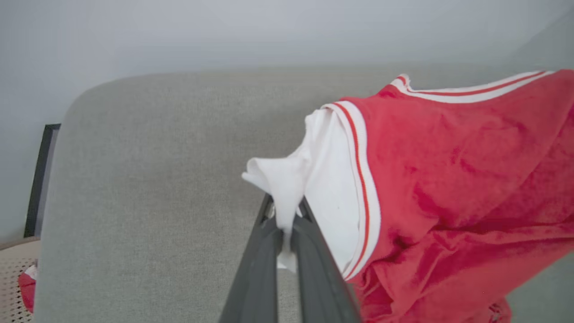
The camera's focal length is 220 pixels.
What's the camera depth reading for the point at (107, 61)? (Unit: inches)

15.8 inches

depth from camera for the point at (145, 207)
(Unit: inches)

10.4 inches

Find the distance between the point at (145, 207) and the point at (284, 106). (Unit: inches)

8.8 inches

